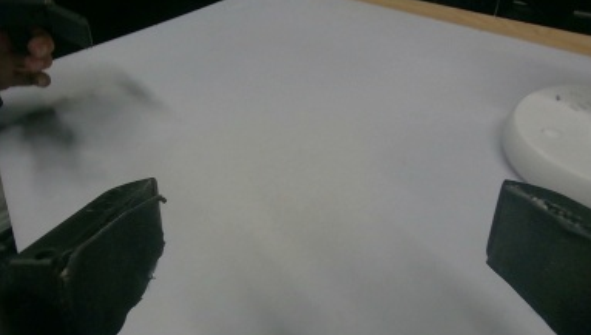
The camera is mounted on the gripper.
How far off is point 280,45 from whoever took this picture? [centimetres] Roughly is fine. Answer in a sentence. The estimated depth of point 280,45 from the camera is 43 centimetres.
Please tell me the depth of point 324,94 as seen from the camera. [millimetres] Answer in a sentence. Point 324,94 sits 339 millimetres from the camera.
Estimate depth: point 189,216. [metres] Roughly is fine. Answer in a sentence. From where the picture was taken, point 189,216 is about 0.24 metres away.
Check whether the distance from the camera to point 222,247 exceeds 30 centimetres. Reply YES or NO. NO
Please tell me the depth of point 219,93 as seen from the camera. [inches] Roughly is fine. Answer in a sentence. Relative to the camera, point 219,93 sits at a depth of 14 inches.
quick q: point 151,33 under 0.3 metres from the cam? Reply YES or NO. NO
